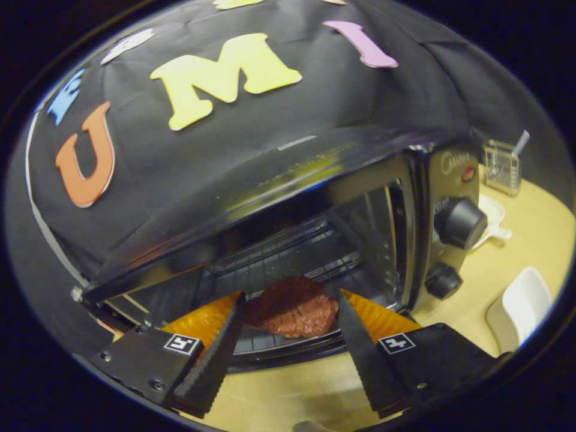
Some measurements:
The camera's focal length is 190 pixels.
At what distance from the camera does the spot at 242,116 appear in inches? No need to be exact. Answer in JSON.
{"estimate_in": 15}

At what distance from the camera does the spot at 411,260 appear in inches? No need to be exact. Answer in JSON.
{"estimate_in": 4}

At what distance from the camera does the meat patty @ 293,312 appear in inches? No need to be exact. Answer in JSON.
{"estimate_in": 6}

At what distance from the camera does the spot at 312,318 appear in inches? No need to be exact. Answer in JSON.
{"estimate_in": 6}

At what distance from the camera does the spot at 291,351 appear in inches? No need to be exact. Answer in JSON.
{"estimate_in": 6}

